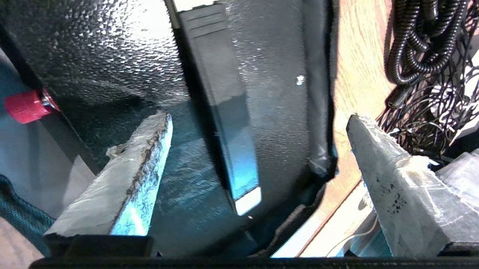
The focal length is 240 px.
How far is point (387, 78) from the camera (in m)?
0.491
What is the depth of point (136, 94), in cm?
23.2
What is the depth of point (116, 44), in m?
0.206
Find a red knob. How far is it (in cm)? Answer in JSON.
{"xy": [24, 106], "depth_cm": 18.9}
